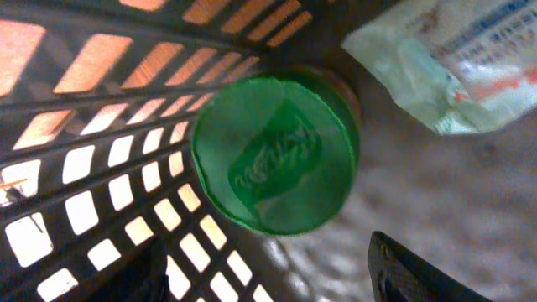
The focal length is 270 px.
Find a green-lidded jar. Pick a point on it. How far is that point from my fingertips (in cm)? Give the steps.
Where the fingertips would meet: at (266, 247), depth: about 9.5 cm
Green-lidded jar: at (277, 137), depth: about 10.6 cm
Forward = object depth - fingertip depth = 10.6 - 9.5 = 1.1 cm
Right of the fingertips: about 0.4 cm
Down from the fingertips: about -3.9 cm
Distance = sqrt(forward^2 + right^2 + down^2) = sqrt(1.1^2 + 0.4^2 + (-3.9)^2) = 4.1 cm
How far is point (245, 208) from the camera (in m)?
0.120
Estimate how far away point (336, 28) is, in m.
0.157
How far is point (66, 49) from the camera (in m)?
0.070
